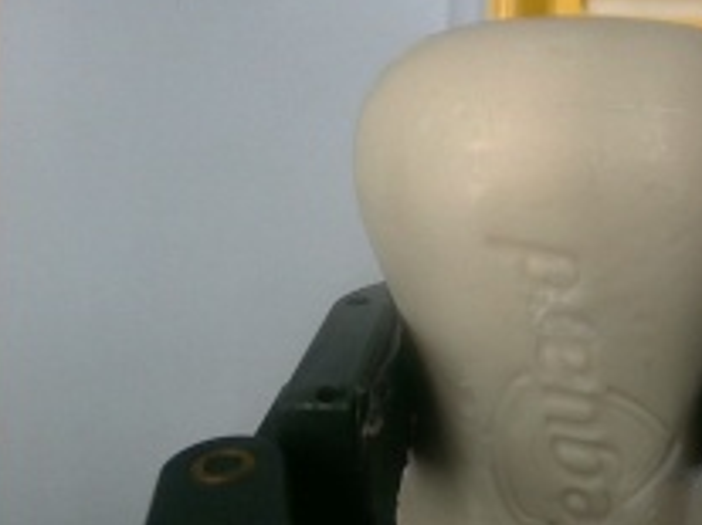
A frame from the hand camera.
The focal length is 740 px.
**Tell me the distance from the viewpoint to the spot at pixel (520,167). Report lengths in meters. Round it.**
0.06

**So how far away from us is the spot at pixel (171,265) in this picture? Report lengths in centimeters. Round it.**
25

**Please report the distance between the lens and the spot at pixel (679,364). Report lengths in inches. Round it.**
3

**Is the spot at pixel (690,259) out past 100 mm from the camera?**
No

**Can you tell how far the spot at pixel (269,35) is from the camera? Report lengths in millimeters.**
241

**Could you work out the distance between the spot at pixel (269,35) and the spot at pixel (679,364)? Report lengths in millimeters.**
197

